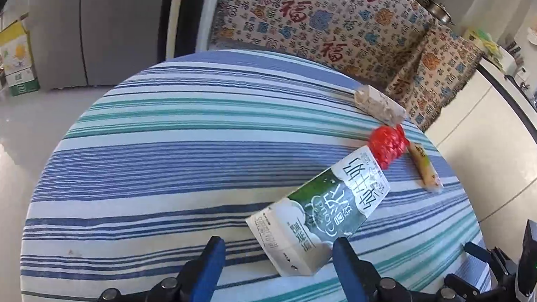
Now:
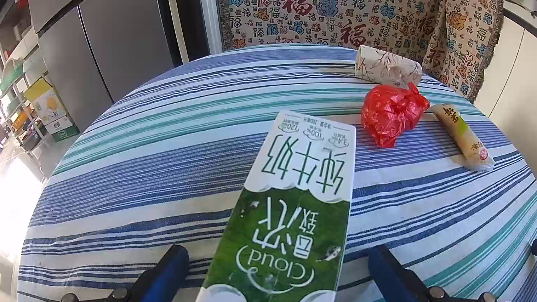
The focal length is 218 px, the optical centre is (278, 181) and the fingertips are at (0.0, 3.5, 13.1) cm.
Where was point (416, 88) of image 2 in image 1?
[401, 129]
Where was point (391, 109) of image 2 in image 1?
[392, 146]
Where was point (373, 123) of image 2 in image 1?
[380, 153]
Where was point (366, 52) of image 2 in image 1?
[372, 92]
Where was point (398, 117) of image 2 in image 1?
[394, 151]
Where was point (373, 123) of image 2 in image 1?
[381, 152]
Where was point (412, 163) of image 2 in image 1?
[395, 181]
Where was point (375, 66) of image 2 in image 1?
[375, 104]
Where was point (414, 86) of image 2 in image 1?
[400, 127]
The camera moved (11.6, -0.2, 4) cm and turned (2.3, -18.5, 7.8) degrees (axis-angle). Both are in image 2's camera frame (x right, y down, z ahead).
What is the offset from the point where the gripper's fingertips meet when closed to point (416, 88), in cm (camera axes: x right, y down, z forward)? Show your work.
Match in image 1: (401, 129)
Lens distortion: significant, but it mostly cancels in the depth
Corrected for the turn = (401, 129) rotated by (-2.3, 18.5, -7.8) degrees = (505, 98)
Shift in x = 505 - 416 = 89 px
Pixels from centre = 505 - 278 = 227 px
Depth = (focal length * move right - pixels from centre * move ahead) / shift = (218 * 11.6 - 227 * 4) / 89 = (2528.8 - 908) / 89 = 1620.8 / 89 = 18.2 cm
Right of the camera: about 14.7 cm
Down from the camera: about -9.9 cm
From the fingertips = (right, down, depth) - fingertips = (14.7, -9.9, 18.2) - (0.0, 3.5, 13.1) = (14.7, -13.4, 5.1) cm
Between the fingers? no
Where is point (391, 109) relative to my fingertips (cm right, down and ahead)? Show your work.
Match in image 1: (392, 146)
Lens distortion: significant, but it mostly cancels in the depth
Corrected for the turn = (392, 146) rotated by (-2.3, 18.5, -7.8) degrees = (495, 122)
Shift in x = 495 - 391 = 104 px
Pixels from centre = 495 - 278 = 217 px
Depth = (focal length * move right - pixels from centre * move ahead) / shift = (218 * 11.6 - 217 * 4) / 104 = (2528.8 - 868) / 104 = 1660.8 / 104 = 16.0 cm
Right of the camera: about 9.6 cm
Down from the camera: about -6.2 cm
From the fingertips = (right, down, depth) - fingertips = (9.6, -6.2, 16.0) - (0.0, 3.5, 13.1) = (9.6, -9.7, 2.9) cm
Between the fingers? no
